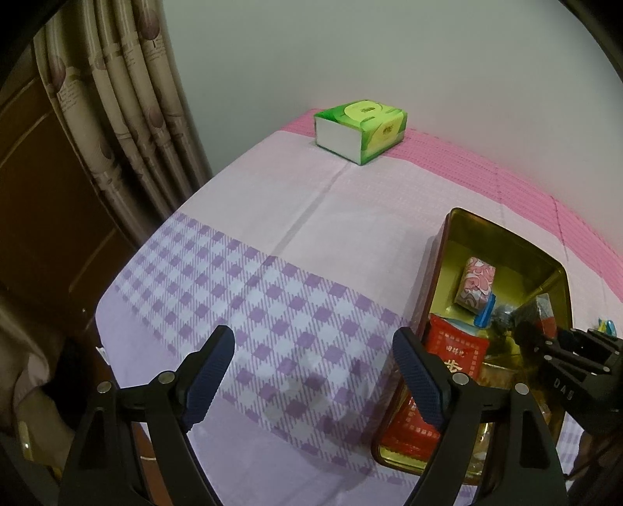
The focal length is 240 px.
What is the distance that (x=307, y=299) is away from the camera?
21.1 cm

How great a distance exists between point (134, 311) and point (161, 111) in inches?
30.51

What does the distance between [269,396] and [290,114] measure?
0.608 meters

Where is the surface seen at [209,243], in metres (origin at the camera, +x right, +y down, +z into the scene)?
(-0.118, -0.023, 0.256)

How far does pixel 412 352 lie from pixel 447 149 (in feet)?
1.401

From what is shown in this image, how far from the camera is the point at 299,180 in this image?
1.020 ft

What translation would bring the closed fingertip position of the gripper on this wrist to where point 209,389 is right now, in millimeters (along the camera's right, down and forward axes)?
(-39, 13, -55)

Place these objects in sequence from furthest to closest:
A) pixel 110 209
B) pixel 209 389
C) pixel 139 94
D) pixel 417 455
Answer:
pixel 110 209
pixel 139 94
pixel 417 455
pixel 209 389

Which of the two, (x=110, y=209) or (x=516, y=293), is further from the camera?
(x=110, y=209)

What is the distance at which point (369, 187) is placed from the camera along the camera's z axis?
297 millimetres

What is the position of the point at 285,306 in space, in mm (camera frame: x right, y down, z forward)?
(-23, 39, 208)

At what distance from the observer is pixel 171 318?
20.5 centimetres

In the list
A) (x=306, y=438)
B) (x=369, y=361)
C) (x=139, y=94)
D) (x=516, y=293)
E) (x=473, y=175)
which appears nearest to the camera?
(x=306, y=438)

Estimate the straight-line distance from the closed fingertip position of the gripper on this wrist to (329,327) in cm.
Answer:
6.8

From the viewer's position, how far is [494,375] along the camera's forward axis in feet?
0.444

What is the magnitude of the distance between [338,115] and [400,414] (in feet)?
1.203

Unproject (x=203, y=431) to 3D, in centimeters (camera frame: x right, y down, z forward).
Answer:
(-8.9, 13.7, 14.5)

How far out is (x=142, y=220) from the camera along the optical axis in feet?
2.399

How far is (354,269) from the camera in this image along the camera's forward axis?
0.226 metres

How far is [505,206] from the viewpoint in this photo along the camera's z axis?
27.8cm

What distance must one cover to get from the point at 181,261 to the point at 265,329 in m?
0.132

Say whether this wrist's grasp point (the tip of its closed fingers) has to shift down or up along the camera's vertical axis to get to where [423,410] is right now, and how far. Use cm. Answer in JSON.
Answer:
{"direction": "down", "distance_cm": 2.0}

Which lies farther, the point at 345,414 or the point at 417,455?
the point at 345,414

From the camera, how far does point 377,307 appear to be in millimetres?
203

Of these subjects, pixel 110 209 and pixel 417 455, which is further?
pixel 110 209

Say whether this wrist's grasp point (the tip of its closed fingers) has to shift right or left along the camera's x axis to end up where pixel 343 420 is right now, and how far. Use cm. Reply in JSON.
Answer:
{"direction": "right", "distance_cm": 2.4}

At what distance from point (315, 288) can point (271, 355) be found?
0.072 m
